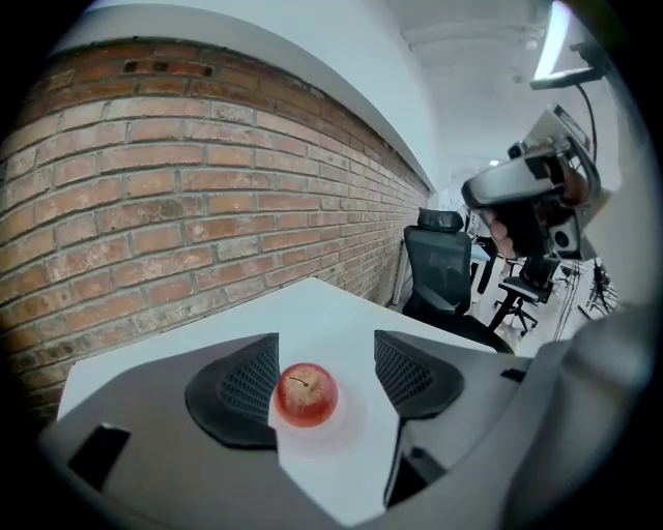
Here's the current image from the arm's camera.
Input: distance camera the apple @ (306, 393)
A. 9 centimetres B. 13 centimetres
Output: B
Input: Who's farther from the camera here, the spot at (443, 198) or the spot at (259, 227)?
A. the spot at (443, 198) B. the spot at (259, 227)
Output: A
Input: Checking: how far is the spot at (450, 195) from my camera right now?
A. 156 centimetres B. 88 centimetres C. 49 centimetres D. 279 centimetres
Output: D
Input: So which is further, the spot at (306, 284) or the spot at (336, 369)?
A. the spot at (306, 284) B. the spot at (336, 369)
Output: A
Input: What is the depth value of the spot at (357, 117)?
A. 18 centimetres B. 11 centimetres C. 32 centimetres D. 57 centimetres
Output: D
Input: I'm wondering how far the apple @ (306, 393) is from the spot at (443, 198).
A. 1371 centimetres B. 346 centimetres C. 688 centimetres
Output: B
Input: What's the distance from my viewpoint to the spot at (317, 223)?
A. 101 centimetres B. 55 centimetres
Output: B
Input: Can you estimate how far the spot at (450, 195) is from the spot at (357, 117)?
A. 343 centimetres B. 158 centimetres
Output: A
